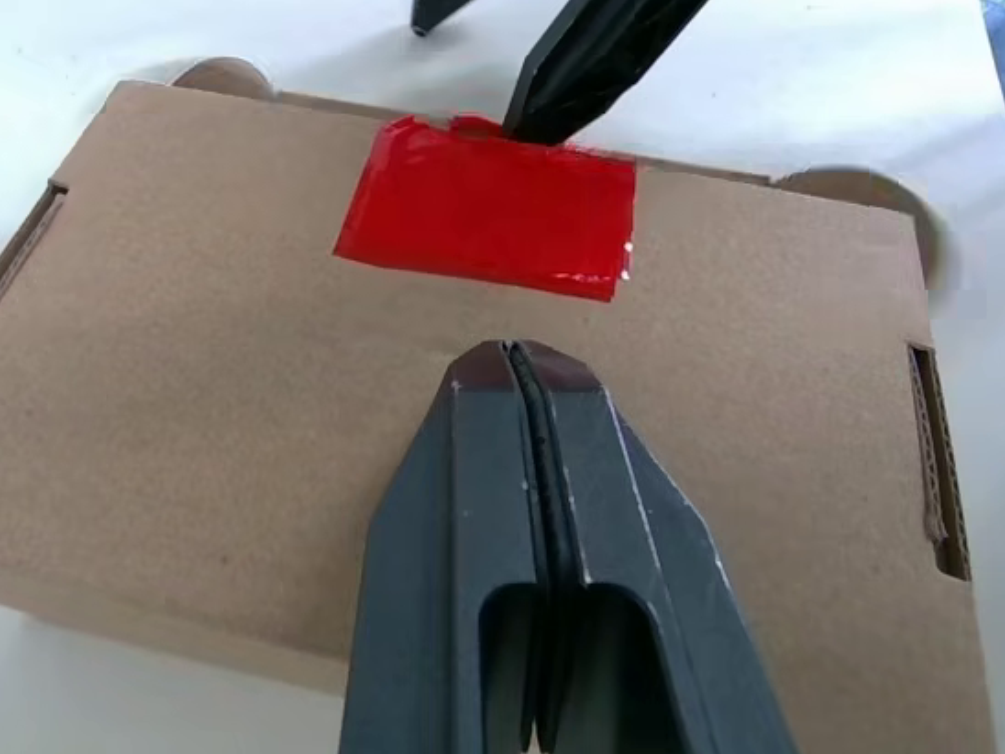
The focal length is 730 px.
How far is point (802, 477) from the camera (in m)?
0.10
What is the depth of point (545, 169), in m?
0.14
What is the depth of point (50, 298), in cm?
11.5
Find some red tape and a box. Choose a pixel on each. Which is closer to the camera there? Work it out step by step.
Red tape: at (461, 200), depth ≈ 12.9 cm
Box: at (147, 443), depth ≈ 10.1 cm
Depths: 10.1 < 12.9
Closer: box
